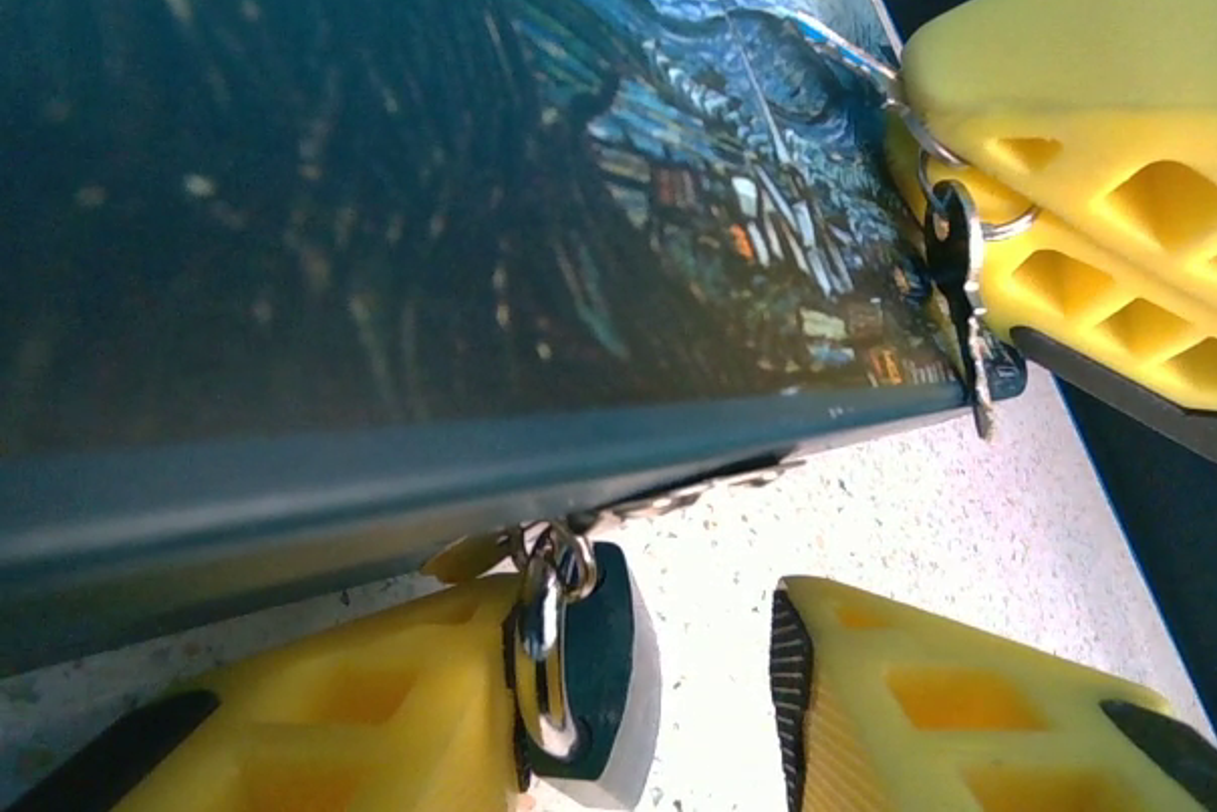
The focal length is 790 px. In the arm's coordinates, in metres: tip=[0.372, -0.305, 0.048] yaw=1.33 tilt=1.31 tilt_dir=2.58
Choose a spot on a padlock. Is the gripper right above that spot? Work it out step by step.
Padlock: at (581, 663)
Spot straight below the gripper: (467, 669)
Offset right in the picture ≈ -0.009 m, ignoring height (the point only appears right of the landing spot because of the viewpoint)
Offset up in the picture ≈ -0.006 m
Picture right, in the arm's axes = (cos(yaw), sin(yaw)) = (cos(1.33), sin(1.33)) = (0.238, 0.971)
Picture up, in the arm's axes = (-sin(yaw), cos(yaw)) = (-0.971, 0.238)
Move = offset right × picture right + offset up × picture up = -0.009 × (0.238, 0.971) + (-0.006) × (-0.971, 0.238) = (0.004, -0.010) m
Target = tip + move = (0.372, -0.305) + (0.004, -0.010) = (0.376, -0.315) m
Distance to move = √(0.004² + (-0.010)²) = 0.011 m
Lined up (within 0.02 m)? 0.011 < 0.02, so yes
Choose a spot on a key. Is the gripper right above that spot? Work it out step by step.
Key: at (960, 289)
Spot straight below the gripper: (467, 669)
Offset right in the picture ≈ 0.002 m
Offset up in the picture ≈ 0.028 m
Picture right, in the arm's axes = (cos(yaw), sin(yaw)) = (cos(1.33), sin(1.33)) = (0.238, 0.971)
Picture up, in the arm's axes = (-sin(yaw), cos(yaw)) = (-0.971, 0.238)
Move = offset right × picture right + offset up × picture up = 0.002 × (0.238, 0.971) + 0.028 × (-0.971, 0.238) = (-0.027, 0.009) m
Target = tip + move = (0.372, -0.305) + (-0.027, 0.009) = (0.345, -0.296) m
Distance to move = √((-0.027)² + 0.009²) = 0.028 m
Lined up (within 0.02 m)? 0.028 ≥ 0.02, so no
